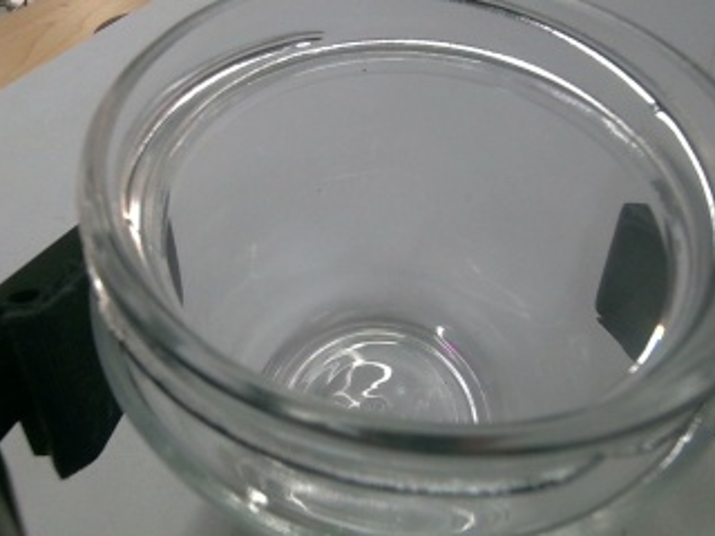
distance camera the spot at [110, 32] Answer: about 26.1 cm
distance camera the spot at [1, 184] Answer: about 19.4 cm
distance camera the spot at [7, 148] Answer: about 20.6 cm
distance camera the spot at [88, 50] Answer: about 25.0 cm
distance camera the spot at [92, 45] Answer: about 25.3 cm
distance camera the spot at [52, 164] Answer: about 20.1 cm
